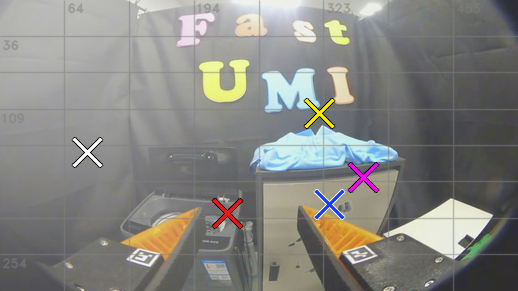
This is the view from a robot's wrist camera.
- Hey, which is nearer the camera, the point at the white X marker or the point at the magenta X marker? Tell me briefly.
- Looks like the point at the magenta X marker.
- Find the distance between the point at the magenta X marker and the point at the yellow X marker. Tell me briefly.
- roughly 87.7 centimetres
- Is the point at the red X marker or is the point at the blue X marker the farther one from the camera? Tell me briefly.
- I think the point at the red X marker.
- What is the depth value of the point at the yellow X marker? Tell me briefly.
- It's 121.6 centimetres away.
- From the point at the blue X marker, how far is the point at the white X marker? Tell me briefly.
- 104.2 centimetres
